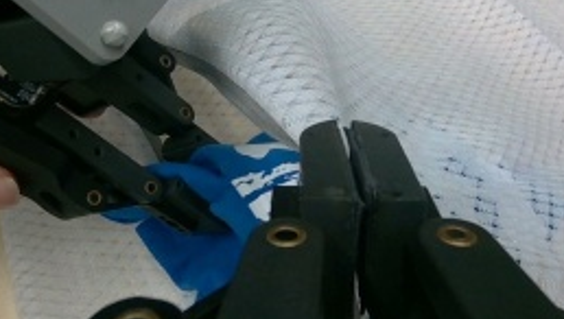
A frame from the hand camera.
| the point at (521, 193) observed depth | 22.2 centimeters |
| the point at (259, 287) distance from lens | 6.3 centimeters |
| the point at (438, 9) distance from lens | 27.2 centimeters |
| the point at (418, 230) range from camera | 7.5 centimeters |
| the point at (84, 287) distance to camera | 21.6 centimeters |
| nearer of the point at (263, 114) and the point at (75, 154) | the point at (75, 154) |
